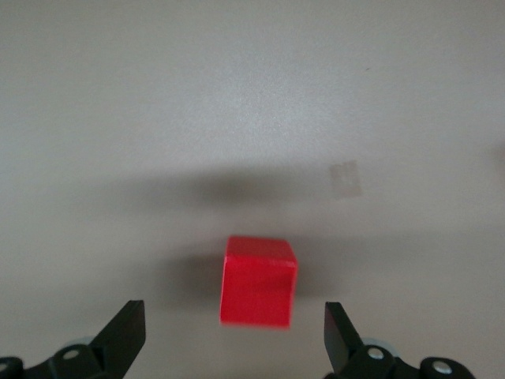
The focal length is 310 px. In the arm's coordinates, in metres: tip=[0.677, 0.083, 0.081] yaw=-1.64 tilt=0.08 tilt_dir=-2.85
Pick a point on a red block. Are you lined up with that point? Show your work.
Red block: pixel (260, 264)
Spot straight below the gripper: (237, 277)
Gap right in the picture ≈ 0.015 m
Gap up in the picture ≈ 0.008 m
Picture right, in the arm's axes = (cos(yaw), sin(yaw)) = (cos(-1.64), sin(-1.64)) = (-0.069, -0.998)
Picture up, in the arm's axes = (-sin(yaw), cos(yaw)) = (0.998, -0.069)
Move = gap right × picture right + gap up × picture up = 0.015 × (-0.069, -0.998) + 0.008 × (0.998, -0.069) = (0.007, -0.016) m
Target = tip + move = (0.677, 0.083) + (0.007, -0.016) = (0.684, 0.067) m
Distance to move = √(0.007² + (-0.016)²) = 0.017 m
Lined up (within 0.02 m)? 0.017 < 0.02, so yes
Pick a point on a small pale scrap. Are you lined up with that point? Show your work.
Small pale scrap: pixel (344, 175)
Spot straight below the gripper: (237, 277)
Gap right in the picture ≈ 0.088 m
Gap up in the picture ≈ 0.060 m
Picture right, in the arm's axes = (cos(yaw), sin(yaw)) = (cos(-1.64), sin(-1.64)) = (-0.069, -0.998)
Picture up, in the arm's axes = (-sin(yaw), cos(yaw)) = (0.998, -0.069)
Move = gap right × picture right + gap up × picture up = 0.088 × (-0.069, -0.998) + 0.060 × (0.998, -0.069) = (0.054, -0.092) m
Target = tip + move = (0.677, 0.083) + (0.054, -0.092) = (0.731, -0.009) m
Distance to move = √(0.054² + (-0.092)²) = 0.107 m
Lined up (within 0.02 m)? 0.107 ≥ 0.02, so no
